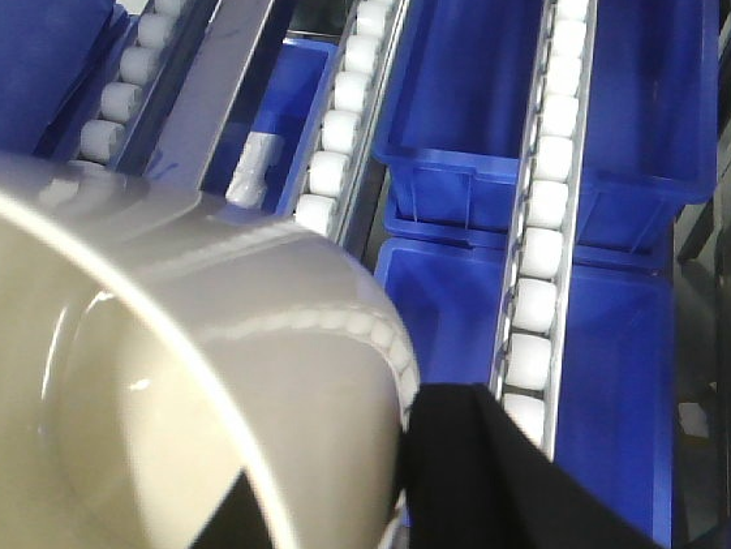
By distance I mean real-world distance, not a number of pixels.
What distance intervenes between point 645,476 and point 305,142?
49.7 cm

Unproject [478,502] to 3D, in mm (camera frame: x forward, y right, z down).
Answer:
(87, 15, 30)

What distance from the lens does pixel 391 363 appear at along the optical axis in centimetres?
11.4

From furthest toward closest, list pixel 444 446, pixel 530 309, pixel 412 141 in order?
pixel 412 141 > pixel 530 309 > pixel 444 446

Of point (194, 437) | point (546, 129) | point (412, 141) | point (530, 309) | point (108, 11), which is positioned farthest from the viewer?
point (412, 141)

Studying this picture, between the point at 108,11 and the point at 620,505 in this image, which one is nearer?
the point at 108,11

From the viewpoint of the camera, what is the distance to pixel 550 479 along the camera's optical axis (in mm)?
86

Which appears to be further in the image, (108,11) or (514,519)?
(108,11)

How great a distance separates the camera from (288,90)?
1031mm

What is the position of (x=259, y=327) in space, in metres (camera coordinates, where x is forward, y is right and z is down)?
(0.080, -0.013, 0.007)

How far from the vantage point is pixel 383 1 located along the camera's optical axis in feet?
1.634

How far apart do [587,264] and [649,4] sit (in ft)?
1.158

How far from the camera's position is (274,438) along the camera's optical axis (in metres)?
0.074

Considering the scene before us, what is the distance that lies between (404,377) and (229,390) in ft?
0.180

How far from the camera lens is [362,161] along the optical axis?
44.1 centimetres

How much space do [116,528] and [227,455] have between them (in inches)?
1.27

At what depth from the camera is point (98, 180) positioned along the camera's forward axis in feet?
0.329

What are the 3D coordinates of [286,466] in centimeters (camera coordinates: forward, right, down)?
(7.4, -0.9, 2.2)

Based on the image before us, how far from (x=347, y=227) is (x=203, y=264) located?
0.342 meters

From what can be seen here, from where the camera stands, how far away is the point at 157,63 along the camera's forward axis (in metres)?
0.502

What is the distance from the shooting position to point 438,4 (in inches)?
34.49

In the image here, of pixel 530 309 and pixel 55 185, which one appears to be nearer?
pixel 55 185
